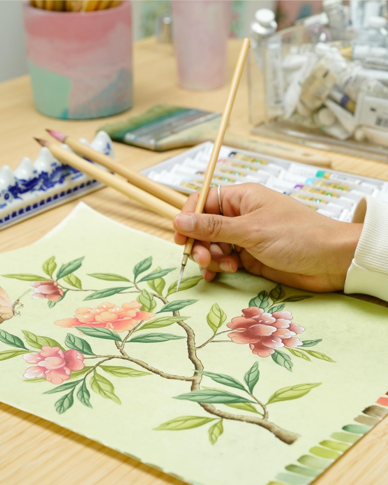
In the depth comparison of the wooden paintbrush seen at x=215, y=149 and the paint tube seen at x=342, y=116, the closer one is the wooden paintbrush.
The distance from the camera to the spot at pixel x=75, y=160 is 88.1 centimetres.
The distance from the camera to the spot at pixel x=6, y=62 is 135.9 centimetres.
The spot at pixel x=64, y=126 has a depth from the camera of 106.2 centimetres.
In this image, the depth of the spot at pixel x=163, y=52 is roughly 139.0 centimetres.
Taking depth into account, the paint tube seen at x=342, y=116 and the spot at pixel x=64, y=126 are 32.3 centimetres apart.
